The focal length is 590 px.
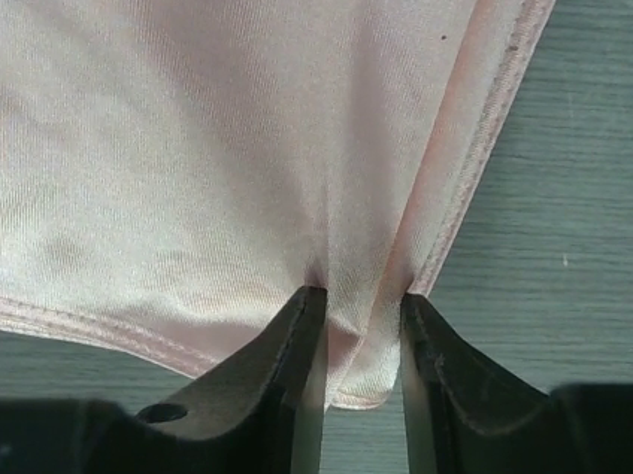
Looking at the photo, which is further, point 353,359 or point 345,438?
point 345,438

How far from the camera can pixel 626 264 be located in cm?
14.7

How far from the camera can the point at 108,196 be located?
146mm

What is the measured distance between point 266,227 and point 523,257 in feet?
0.22

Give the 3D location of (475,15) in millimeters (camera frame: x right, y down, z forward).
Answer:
(32, -45, 117)

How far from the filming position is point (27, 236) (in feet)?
0.51

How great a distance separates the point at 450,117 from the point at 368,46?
0.077 feet

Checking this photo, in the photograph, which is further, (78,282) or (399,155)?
(78,282)

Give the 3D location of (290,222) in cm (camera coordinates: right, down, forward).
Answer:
(-0.6, -0.3, 14.3)

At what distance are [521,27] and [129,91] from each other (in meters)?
0.09

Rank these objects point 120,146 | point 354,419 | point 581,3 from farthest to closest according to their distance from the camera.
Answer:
point 354,419 → point 120,146 → point 581,3

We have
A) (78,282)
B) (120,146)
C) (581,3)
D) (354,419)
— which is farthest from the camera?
(354,419)

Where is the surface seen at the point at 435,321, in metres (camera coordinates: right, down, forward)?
(0.025, 0.018, 0.121)

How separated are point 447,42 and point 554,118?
0.03m

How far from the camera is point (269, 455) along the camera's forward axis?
0.07m

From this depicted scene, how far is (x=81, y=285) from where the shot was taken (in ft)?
0.53

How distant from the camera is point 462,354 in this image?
3.94 inches

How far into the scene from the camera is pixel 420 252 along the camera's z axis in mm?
144

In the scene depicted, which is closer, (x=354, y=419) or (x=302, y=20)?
(x=302, y=20)

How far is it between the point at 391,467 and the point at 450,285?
0.08m

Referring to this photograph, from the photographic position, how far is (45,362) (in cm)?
18.2

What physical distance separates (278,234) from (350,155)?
0.03 metres

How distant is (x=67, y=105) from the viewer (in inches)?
5.31
